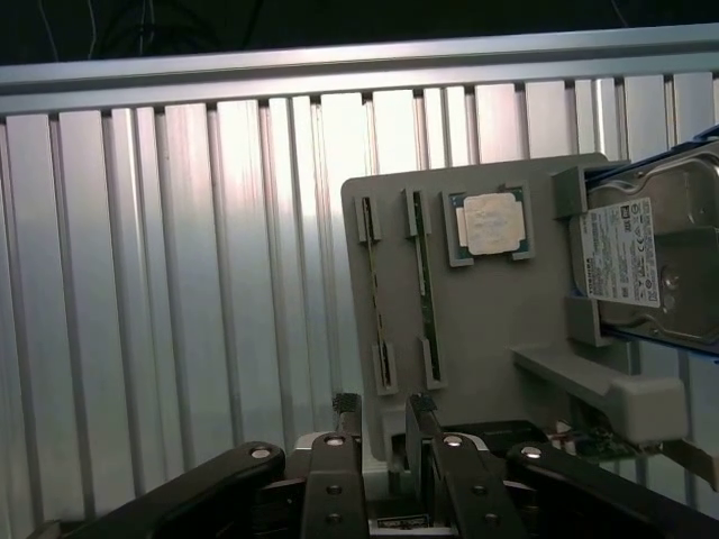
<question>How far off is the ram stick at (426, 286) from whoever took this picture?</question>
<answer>0.321 m</answer>
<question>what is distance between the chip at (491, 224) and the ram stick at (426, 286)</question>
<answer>0.066 m</answer>
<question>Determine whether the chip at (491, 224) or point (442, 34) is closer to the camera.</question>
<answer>the chip at (491, 224)</answer>
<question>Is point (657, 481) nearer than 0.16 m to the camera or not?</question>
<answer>no</answer>
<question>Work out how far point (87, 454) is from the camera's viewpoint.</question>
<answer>0.339 m</answer>
